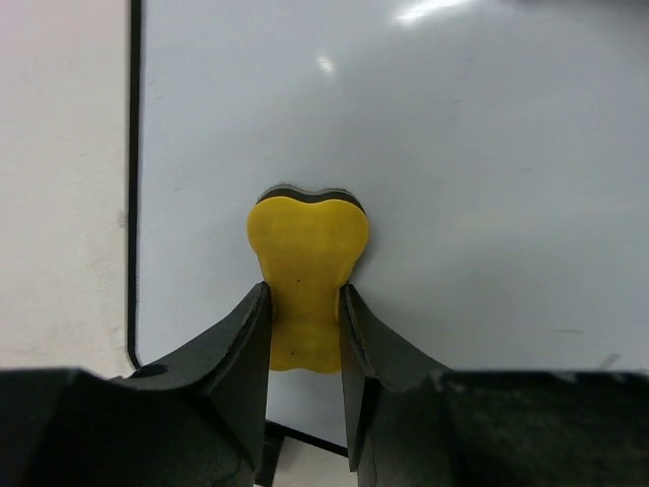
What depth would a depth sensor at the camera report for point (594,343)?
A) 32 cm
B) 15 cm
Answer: B
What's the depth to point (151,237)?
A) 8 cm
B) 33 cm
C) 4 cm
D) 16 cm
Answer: D
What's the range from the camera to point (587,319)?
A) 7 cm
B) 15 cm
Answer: B
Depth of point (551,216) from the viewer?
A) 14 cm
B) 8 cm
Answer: A
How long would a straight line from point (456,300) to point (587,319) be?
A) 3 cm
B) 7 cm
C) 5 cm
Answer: C
